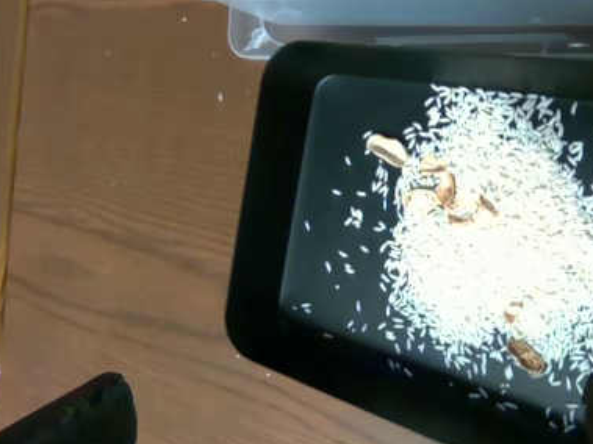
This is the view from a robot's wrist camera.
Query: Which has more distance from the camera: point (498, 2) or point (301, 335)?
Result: point (301, 335)
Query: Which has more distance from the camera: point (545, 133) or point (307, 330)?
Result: point (307, 330)
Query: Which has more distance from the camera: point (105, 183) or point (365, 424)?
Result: point (105, 183)
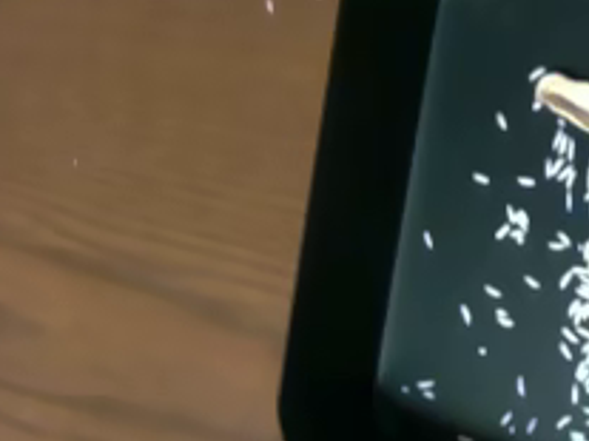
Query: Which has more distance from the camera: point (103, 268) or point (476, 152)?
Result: point (103, 268)
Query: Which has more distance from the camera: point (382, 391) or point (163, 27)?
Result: point (163, 27)
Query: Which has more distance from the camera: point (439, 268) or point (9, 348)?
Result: point (9, 348)
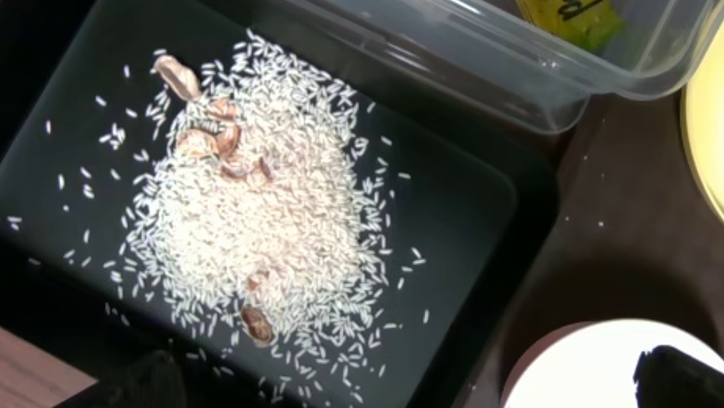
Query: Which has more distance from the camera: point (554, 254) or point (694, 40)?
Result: point (554, 254)
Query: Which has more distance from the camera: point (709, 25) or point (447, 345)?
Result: point (447, 345)
